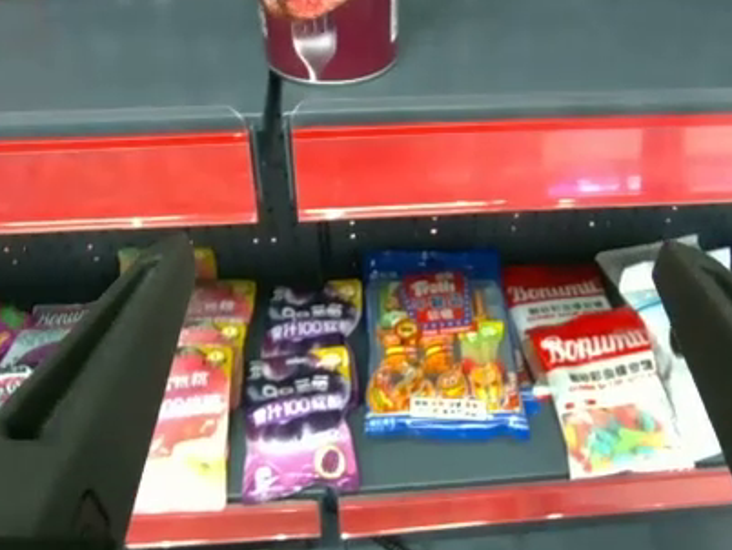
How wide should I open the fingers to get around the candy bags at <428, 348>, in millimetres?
150
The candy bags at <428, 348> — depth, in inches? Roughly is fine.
25
